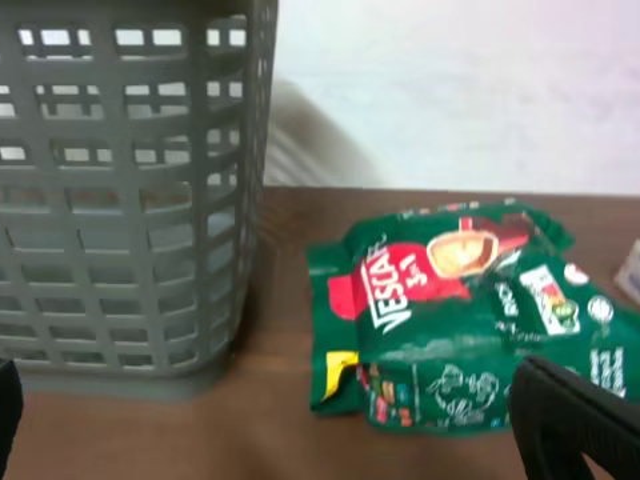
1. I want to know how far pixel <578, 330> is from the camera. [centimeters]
about 25.7 centimeters
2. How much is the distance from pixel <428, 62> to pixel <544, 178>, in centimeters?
about 23.5 centimeters
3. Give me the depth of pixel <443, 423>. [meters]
about 0.283 meters
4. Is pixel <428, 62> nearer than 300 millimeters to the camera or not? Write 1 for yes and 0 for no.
0
